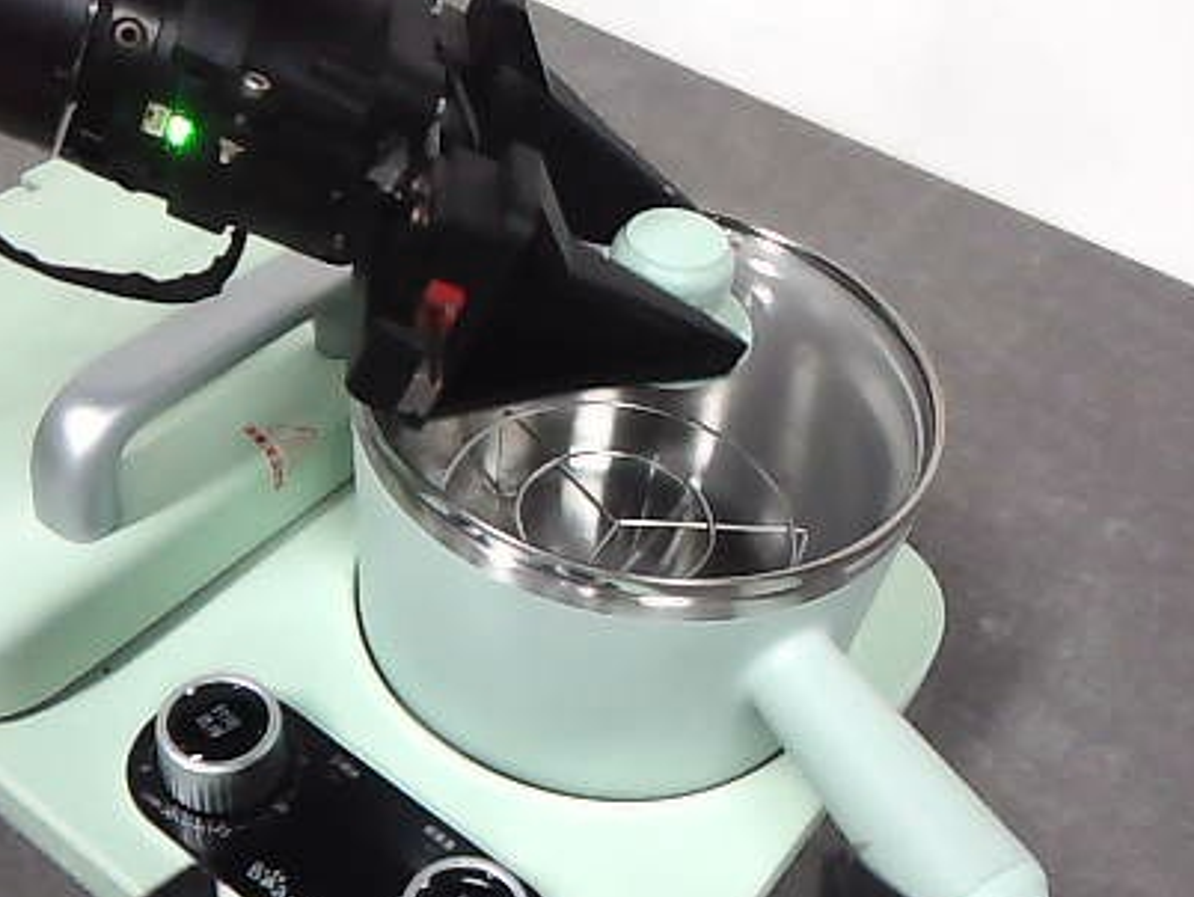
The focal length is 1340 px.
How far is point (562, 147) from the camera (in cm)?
33.7
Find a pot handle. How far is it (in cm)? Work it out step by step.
Pixel: (913, 818)
Endpoints: (847, 838), (938, 753)
Apparent span = sqrt((938 - 847)^2 + (838 - 753)^2) = 125 px
Physical span ≈ 2.9 cm
Depth = focal length * physical span / apparent span = 1340 * 2.9 / 125 = 31.1 cm
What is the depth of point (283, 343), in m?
0.43
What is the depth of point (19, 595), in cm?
36.3
